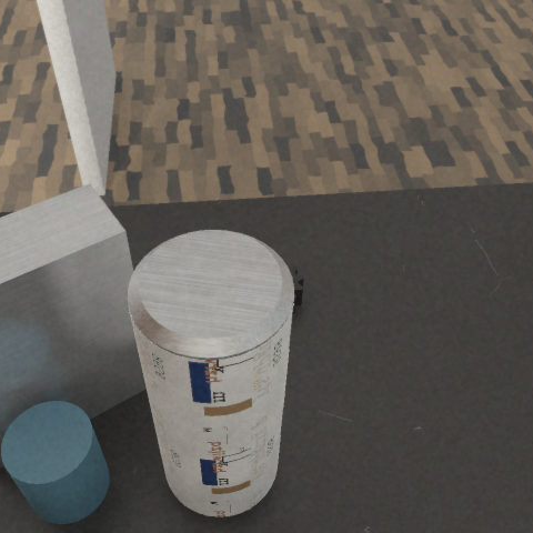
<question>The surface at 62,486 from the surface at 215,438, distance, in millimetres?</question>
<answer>77</answer>
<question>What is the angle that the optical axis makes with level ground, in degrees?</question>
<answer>48</answer>
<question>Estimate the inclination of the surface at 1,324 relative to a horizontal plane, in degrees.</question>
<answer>90</answer>
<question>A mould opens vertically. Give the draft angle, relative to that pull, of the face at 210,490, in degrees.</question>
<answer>0</answer>
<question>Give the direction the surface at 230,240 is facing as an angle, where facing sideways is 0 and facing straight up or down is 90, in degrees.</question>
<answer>90</answer>
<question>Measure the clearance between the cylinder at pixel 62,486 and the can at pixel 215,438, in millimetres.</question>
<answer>26</answer>
